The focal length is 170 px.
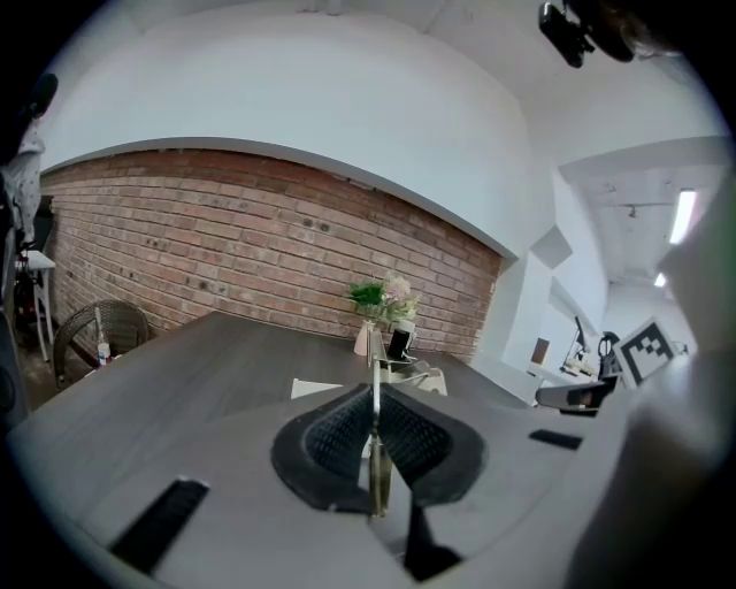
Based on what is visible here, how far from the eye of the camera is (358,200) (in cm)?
69.5

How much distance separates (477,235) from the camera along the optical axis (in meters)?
0.79

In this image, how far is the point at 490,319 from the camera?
0.97 metres

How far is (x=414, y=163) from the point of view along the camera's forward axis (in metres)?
0.59

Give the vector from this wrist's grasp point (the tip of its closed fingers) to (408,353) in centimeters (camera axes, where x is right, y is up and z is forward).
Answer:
(16.7, -22.3, 66.5)

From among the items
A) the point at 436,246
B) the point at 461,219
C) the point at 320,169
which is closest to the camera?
the point at 320,169

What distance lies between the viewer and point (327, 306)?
71.8 cm

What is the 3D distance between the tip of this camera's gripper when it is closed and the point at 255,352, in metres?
0.48

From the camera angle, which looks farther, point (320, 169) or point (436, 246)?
point (436, 246)

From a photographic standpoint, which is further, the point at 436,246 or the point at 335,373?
the point at 436,246

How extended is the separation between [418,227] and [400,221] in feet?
0.30

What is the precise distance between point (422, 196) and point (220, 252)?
2.808 ft

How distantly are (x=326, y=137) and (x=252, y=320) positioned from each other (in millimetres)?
769

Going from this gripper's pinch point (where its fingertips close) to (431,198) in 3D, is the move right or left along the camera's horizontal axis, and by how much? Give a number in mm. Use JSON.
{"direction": "right", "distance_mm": 240}

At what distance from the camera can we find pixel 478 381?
0.62 meters

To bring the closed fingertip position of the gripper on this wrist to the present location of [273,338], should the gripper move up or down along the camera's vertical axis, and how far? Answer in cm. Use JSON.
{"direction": "down", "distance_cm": 9.9}

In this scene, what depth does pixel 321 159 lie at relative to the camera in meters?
0.53

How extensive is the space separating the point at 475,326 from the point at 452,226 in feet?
2.02

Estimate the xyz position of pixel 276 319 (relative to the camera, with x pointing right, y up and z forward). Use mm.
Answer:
(-394, -102, 665)

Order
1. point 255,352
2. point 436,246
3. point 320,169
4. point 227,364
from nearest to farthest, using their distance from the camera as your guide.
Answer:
point 227,364 → point 255,352 → point 320,169 → point 436,246

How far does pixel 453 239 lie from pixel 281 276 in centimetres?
85.6

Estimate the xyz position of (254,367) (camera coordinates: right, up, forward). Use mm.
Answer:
(-289, -181, 363)

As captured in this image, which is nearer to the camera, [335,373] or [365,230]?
[335,373]

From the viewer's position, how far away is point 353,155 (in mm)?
534

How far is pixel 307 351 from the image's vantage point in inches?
21.23

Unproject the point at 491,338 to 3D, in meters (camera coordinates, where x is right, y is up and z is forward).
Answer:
(0.738, -0.272, 0.924)

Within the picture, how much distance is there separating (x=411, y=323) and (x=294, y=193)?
0.72 m
